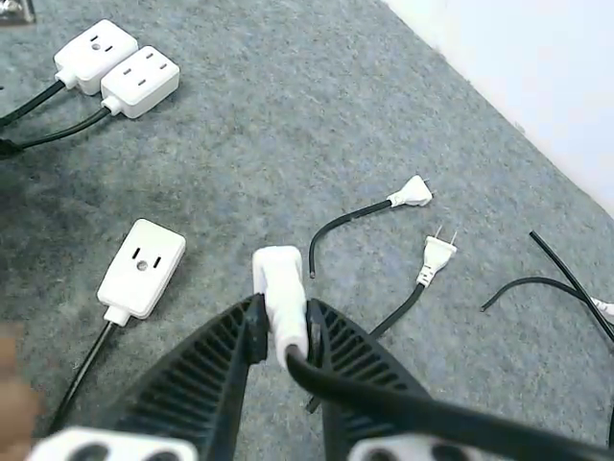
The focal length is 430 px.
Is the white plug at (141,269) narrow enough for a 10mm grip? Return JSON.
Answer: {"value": false}
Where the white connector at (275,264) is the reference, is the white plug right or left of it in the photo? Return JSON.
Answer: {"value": "left"}
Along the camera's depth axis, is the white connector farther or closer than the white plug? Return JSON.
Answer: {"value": "closer"}
